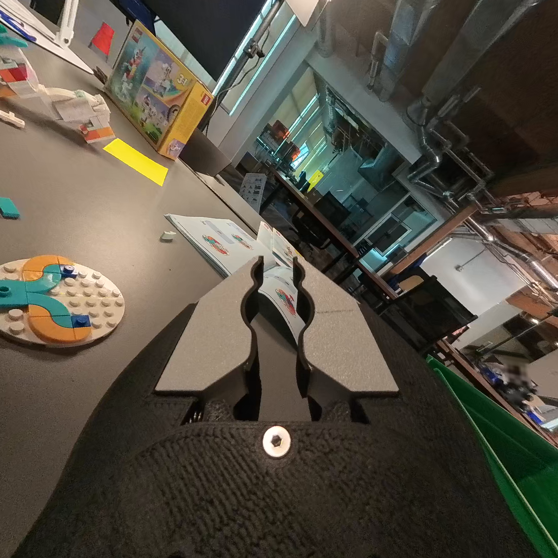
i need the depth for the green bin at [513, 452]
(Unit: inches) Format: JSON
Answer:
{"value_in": 12.2}
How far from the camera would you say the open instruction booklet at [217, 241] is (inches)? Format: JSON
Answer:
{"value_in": 13.2}
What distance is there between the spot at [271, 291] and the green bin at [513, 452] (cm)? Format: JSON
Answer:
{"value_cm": 38.6}
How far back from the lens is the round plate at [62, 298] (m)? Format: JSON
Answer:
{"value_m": 0.137}
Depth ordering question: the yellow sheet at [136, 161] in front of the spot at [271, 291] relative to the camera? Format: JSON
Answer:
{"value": false}
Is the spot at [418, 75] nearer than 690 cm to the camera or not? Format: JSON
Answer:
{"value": true}
